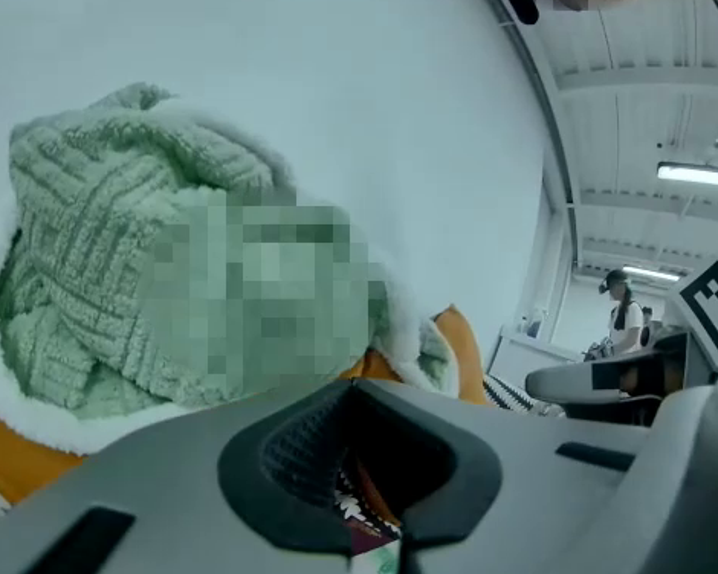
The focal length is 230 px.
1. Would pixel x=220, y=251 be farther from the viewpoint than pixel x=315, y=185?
No.
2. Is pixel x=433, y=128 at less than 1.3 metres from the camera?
Yes.
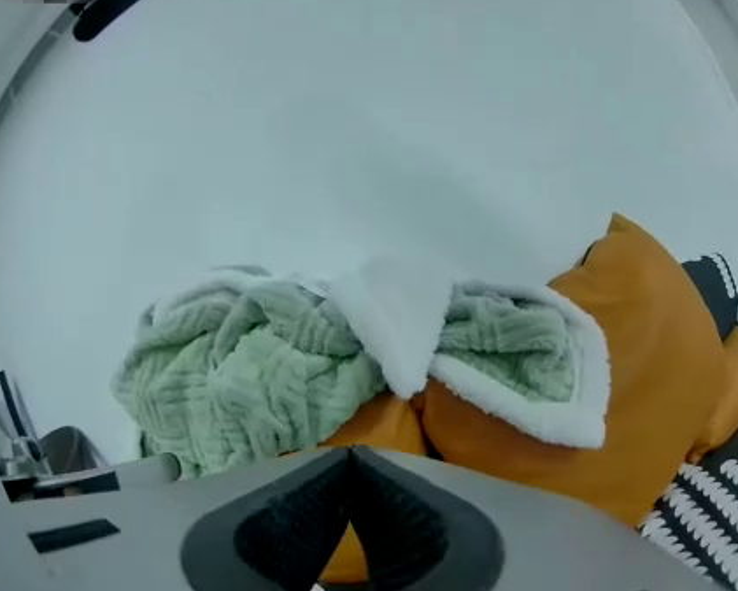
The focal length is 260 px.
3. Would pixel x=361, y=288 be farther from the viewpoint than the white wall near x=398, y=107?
No.
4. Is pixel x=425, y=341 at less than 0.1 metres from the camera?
No.
